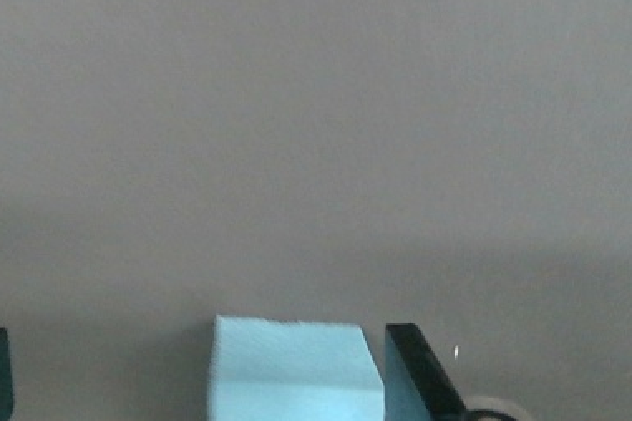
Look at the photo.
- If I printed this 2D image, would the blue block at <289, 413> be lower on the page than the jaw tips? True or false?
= True
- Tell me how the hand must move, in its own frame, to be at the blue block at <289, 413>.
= Right 0.027 metres; down 0.044 metres; forward 0.057 metres
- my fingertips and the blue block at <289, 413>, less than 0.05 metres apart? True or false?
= False
